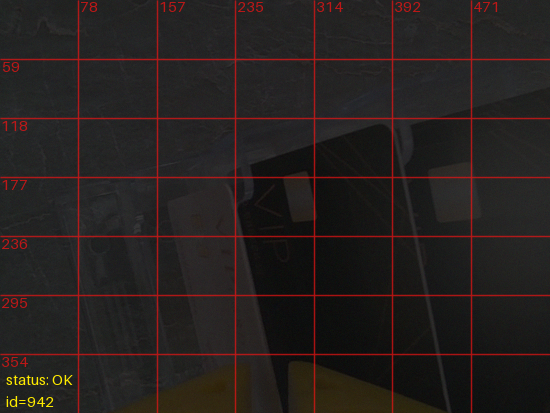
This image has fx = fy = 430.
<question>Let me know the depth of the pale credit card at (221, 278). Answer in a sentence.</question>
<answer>From the viewpoint of this photo, the pale credit card at (221, 278) is 10 centimeters away.</answer>
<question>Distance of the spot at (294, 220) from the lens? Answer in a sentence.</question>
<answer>From the viewpoint of this photo, the spot at (294, 220) is 10 centimeters away.</answer>
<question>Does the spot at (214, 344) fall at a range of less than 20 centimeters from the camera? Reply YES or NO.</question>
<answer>YES</answer>
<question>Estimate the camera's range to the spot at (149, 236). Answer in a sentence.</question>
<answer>Looking through the camera, the spot at (149, 236) is about 16 centimeters away.</answer>
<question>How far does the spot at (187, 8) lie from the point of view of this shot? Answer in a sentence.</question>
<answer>In this image, the depth of the spot at (187, 8) is roughly 16 centimeters.</answer>
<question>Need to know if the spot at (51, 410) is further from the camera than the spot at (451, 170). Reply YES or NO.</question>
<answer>YES</answer>
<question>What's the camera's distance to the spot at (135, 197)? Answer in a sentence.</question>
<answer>In camera coordinates, the spot at (135, 197) has a depth of 16 centimeters.</answer>
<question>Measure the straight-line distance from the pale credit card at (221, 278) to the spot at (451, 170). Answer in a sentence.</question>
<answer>A string stretched from the pale credit card at (221, 278) to the spot at (451, 170) would measure 6 centimeters.</answer>
